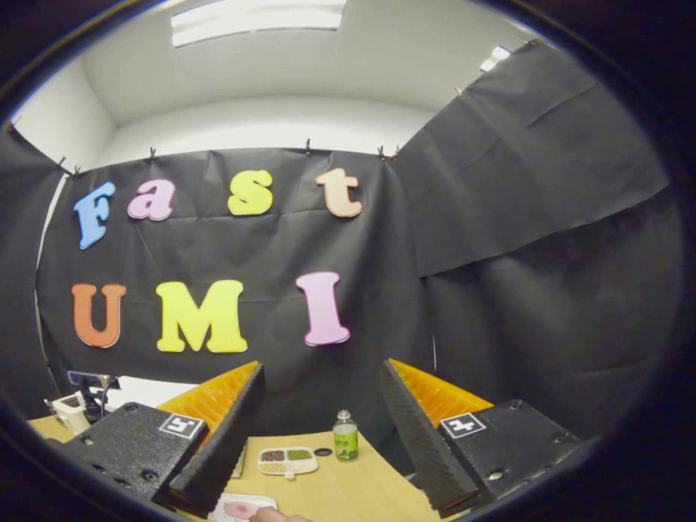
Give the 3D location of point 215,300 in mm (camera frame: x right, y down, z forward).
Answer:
(-497, 170, 807)

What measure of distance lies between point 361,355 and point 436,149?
1008 millimetres

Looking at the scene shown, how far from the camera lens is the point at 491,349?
663 mm

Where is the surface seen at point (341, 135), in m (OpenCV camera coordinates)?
(-0.012, -0.897, 1.339)

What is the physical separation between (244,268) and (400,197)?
79.3cm

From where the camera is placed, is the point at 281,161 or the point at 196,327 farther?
the point at 281,161

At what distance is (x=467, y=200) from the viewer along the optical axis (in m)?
0.783

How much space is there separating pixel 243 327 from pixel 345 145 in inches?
48.24

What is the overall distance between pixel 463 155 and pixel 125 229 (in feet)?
4.819

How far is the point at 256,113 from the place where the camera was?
49.63 inches

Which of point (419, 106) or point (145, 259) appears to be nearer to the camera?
point (145, 259)

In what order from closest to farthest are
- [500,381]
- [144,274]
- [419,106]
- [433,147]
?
1. [500,381]
2. [144,274]
3. [433,147]
4. [419,106]

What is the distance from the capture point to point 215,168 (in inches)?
37.43

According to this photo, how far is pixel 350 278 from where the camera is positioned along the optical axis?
0.932 m

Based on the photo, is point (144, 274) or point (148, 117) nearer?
point (144, 274)

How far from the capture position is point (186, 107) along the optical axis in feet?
3.969

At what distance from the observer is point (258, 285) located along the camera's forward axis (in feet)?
2.902

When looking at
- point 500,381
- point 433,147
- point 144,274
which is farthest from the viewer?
point 433,147

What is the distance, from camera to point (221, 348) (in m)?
0.763

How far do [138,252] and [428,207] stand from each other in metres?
1.264

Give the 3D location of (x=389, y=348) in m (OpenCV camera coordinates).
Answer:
(0.173, 0.382, 0.883)

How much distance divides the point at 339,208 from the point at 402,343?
2.222 feet

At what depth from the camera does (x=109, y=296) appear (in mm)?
632
